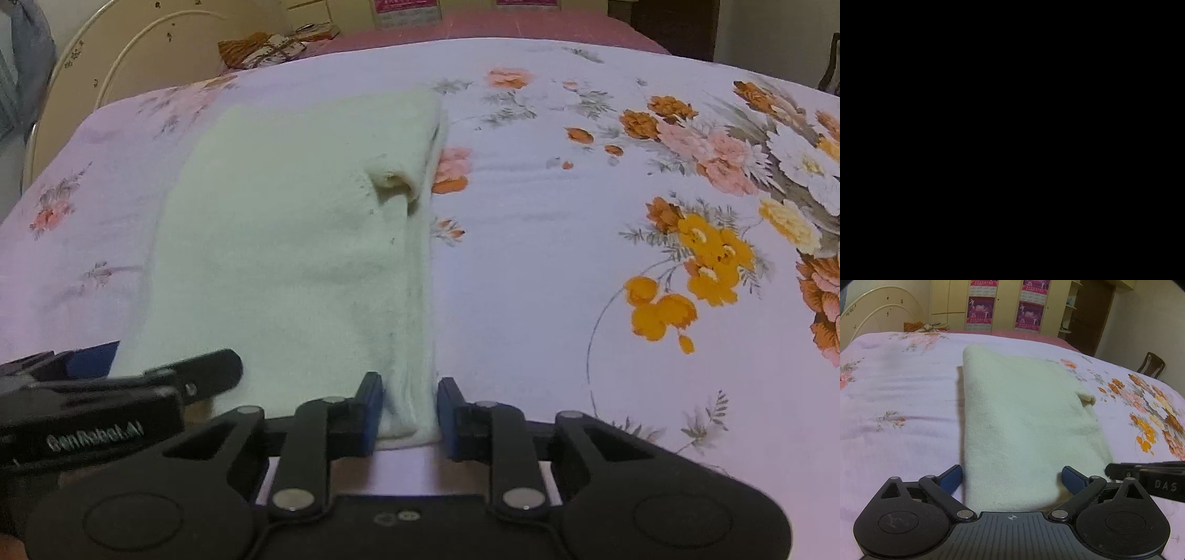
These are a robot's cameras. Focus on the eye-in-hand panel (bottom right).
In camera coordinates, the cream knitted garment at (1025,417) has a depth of 16.8 cm.
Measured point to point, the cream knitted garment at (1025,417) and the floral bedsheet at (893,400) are 19.2 cm apart.
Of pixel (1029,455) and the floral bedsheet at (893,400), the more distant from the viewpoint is the floral bedsheet at (893,400).
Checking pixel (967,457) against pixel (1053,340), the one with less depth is pixel (967,457).
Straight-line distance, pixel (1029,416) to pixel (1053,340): 189.3 cm.
